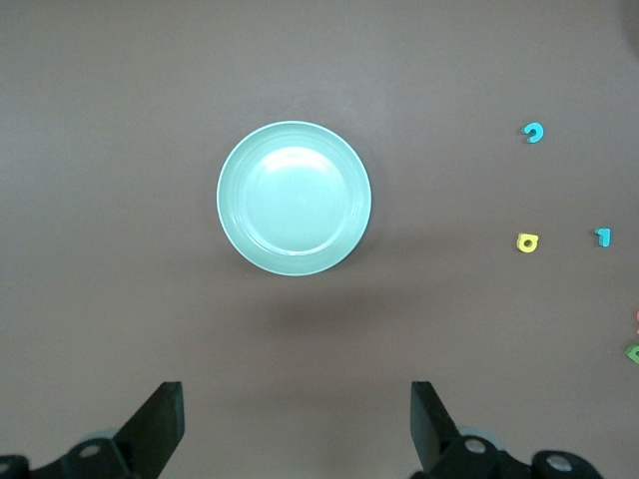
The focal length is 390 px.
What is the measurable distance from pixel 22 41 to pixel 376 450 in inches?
29.27

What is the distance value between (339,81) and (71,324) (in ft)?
1.672

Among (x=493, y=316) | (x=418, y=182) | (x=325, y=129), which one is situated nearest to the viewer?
(x=325, y=129)

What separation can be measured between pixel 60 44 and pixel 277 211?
13.58 inches

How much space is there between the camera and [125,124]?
50.5 centimetres

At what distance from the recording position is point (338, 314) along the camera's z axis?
1.802ft

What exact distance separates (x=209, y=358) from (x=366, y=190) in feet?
1.089

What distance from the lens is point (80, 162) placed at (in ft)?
1.686

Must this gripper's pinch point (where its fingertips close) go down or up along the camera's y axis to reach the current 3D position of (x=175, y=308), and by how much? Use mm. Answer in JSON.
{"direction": "down", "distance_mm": 31}

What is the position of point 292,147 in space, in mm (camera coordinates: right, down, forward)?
(-40, -125, 501)

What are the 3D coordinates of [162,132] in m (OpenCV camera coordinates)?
(-0.211, -0.147, 0.506)

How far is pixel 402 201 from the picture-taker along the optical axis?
0.520 meters

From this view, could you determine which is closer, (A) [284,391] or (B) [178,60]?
(B) [178,60]

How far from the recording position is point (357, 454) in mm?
590

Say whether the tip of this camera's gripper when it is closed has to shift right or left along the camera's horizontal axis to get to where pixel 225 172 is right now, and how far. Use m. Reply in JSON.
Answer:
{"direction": "left", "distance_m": 0.113}

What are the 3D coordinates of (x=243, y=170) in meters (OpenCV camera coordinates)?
(-0.103, -0.096, 0.503)

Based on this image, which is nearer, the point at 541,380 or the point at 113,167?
the point at 113,167

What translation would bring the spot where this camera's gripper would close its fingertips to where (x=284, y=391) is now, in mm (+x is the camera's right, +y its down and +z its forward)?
(-47, 157, 408)

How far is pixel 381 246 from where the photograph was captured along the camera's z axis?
1.742 feet

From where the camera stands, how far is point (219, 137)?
50.6 centimetres

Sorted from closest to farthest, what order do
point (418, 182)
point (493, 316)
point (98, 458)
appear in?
point (98, 458)
point (418, 182)
point (493, 316)

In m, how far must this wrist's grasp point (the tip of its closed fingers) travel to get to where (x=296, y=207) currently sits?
0.371

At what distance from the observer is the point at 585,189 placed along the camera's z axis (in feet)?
1.686

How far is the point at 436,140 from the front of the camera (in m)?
0.505

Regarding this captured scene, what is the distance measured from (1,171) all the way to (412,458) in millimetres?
718

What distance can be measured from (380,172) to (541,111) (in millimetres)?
220

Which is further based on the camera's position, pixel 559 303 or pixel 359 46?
pixel 559 303
